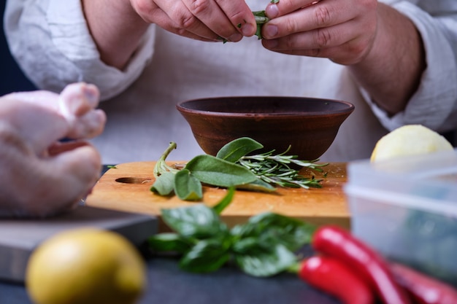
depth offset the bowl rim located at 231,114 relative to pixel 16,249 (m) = 0.215
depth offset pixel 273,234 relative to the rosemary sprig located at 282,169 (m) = -0.215
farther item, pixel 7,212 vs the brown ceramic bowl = brown ceramic bowl
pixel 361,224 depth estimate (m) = 0.627
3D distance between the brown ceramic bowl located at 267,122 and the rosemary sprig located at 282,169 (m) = 0.049
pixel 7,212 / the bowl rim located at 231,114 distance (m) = 0.253
